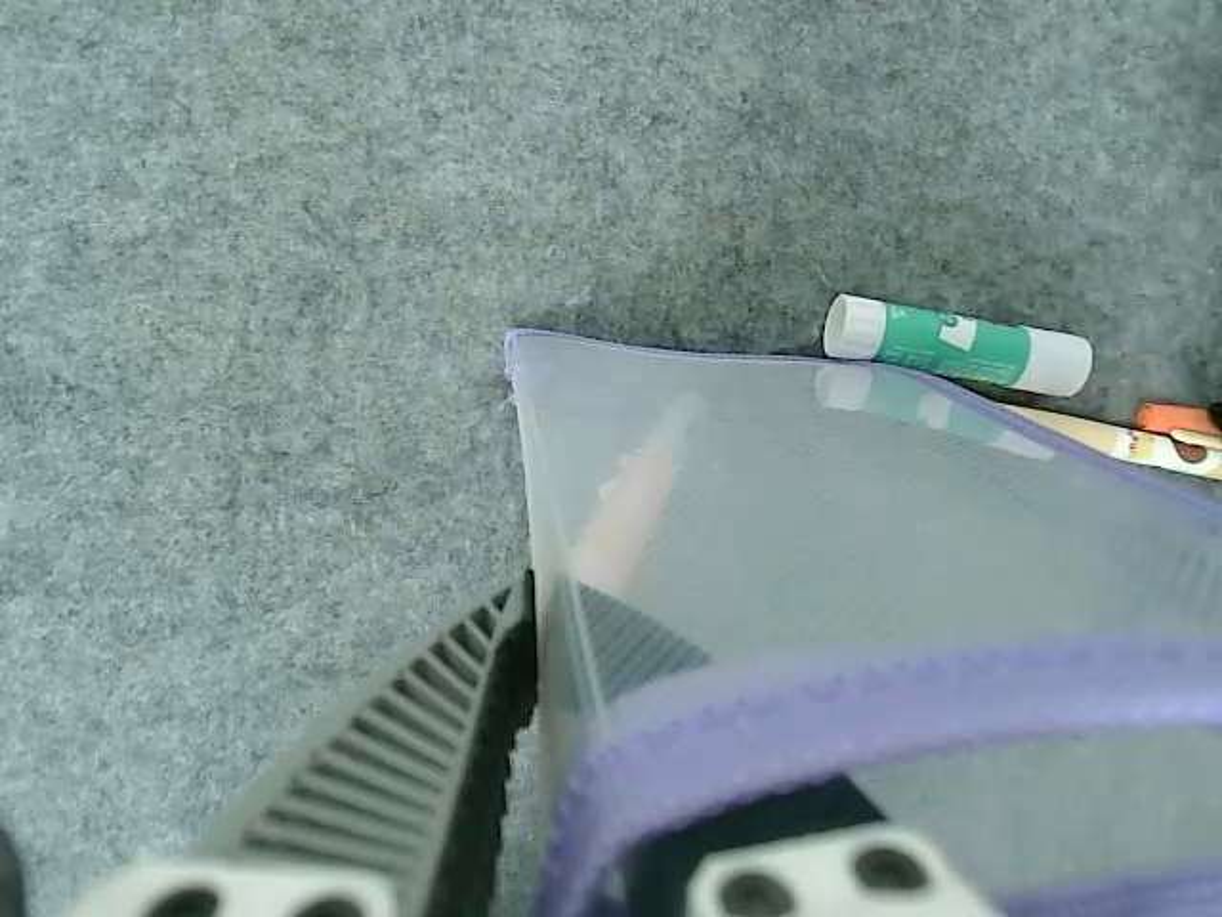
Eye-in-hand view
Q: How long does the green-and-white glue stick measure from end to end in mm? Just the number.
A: 84
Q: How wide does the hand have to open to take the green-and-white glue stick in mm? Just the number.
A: 20
